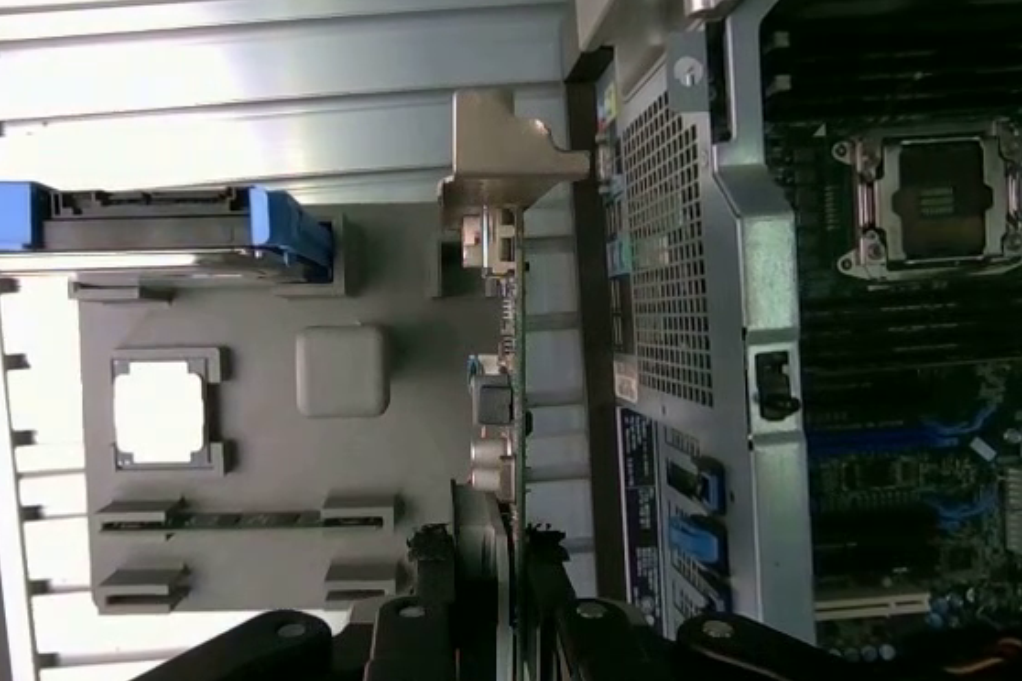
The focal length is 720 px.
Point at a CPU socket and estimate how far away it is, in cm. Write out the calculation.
Location: (938, 189)
Edge pixels: (928, 126), (939, 276)
Apparent size = sqrt((939 - 928)**2 + (276 - 126)**2) = 150 px
Physical size ~ 7.4 cm
Depth = focal length * physical size / apparent size = 720 * 7.4 / 150 = 35.5 cm
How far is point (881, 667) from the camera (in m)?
0.360
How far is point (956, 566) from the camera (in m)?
0.364
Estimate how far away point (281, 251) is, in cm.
23.2
